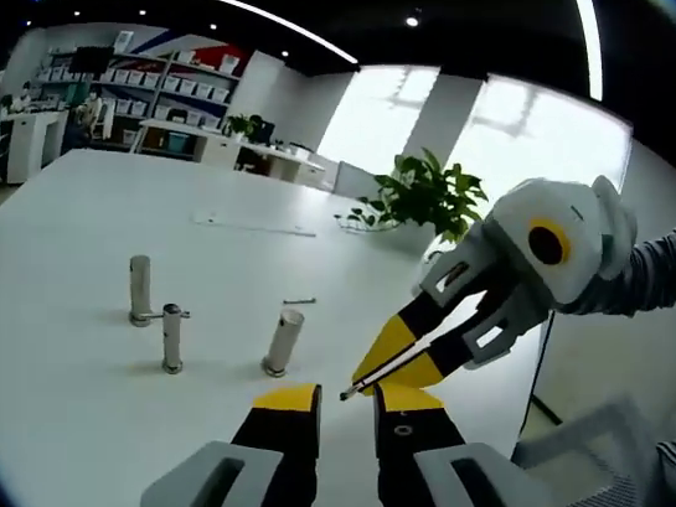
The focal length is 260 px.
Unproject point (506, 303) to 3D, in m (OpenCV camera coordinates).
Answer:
(0.107, 0.030, 0.140)

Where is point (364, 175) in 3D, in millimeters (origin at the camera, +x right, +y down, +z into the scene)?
(189, -574, 1871)

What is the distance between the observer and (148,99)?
10.146 ft

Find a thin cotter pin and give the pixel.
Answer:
[355,386]

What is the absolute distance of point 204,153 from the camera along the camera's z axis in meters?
2.369

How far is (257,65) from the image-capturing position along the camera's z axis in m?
4.199

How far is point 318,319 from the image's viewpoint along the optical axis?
0.329 meters

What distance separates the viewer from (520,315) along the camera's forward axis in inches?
5.30

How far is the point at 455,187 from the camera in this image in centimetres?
81.4

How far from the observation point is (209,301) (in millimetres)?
268

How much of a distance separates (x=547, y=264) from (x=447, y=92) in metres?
3.471

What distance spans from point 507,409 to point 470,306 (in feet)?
1.232

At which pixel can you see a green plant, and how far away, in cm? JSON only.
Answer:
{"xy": [424, 196], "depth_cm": 82.6}

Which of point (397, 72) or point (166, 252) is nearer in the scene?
point (166, 252)

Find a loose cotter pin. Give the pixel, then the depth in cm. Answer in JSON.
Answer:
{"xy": [299, 301], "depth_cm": 34.5}

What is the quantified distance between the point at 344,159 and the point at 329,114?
45.95 inches

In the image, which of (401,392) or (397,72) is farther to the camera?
(397,72)

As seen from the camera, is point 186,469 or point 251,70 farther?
point 251,70

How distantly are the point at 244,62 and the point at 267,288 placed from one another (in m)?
5.638

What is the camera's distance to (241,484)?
3.9 cm
